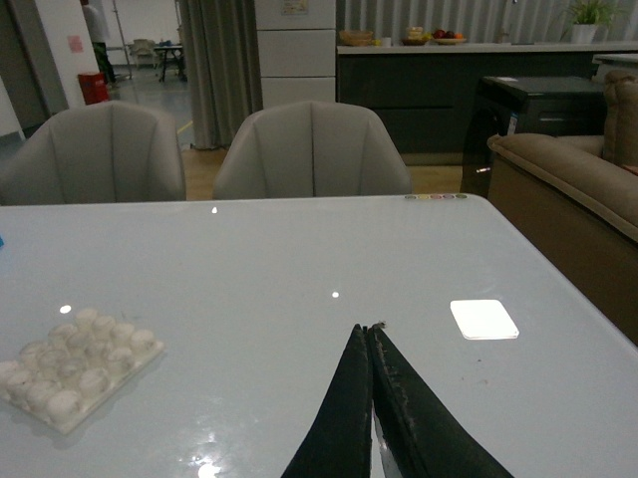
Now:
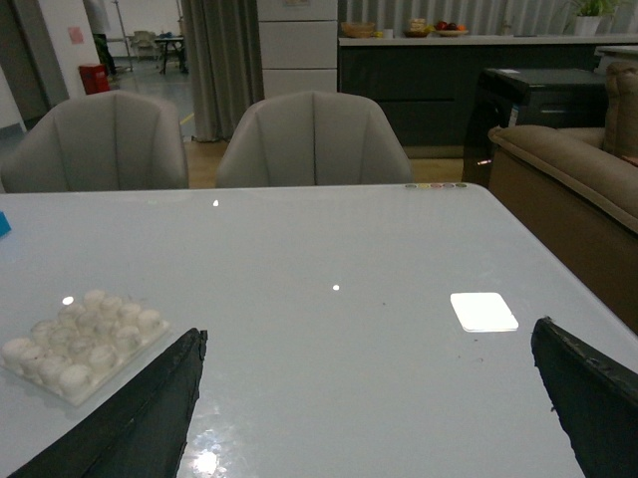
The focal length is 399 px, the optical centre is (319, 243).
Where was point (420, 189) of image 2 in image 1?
[419, 200]
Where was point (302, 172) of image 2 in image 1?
[301, 183]
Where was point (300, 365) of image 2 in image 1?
[298, 388]
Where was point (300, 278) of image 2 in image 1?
[298, 294]
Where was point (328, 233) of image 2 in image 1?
[327, 246]
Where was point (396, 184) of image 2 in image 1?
[395, 195]
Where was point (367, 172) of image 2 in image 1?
[366, 183]
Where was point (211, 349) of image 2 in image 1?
[207, 371]
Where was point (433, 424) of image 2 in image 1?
hidden
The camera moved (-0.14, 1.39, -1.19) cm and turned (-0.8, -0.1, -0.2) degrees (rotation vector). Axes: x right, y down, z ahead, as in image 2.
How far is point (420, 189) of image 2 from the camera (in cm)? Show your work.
Match in image 1: (419, 200)
Lens distortion: small
Without the rotation = (419, 200) rotated by (0.8, 0.1, 0.2) degrees = (420, 195)
Shift in y = 195 - 189 = 6 px, too small to triangulate
Depth by eye ≈ 89.7 cm
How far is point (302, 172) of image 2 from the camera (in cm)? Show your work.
Match in image 1: (301, 183)
Lens distortion: small
Without the rotation = (301, 183) rotated by (0.8, 0.1, 0.2) degrees = (302, 177)
Shift in y = 177 - 172 = 5 px, too small to triangulate
Depth by eye ≈ 96.7 cm
